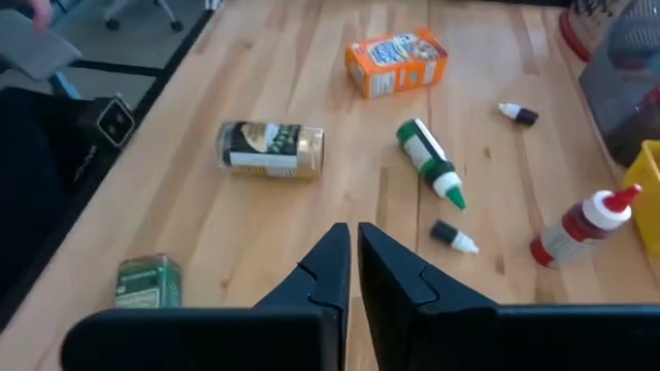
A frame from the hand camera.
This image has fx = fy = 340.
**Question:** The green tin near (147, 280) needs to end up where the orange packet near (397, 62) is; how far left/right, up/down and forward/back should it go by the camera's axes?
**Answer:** 24.3 centimetres right; 24.2 centimetres up; 16.0 centimetres forward

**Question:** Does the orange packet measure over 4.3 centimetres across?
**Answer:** yes

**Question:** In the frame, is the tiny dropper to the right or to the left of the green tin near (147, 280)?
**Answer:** right

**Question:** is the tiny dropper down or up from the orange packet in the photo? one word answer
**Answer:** down

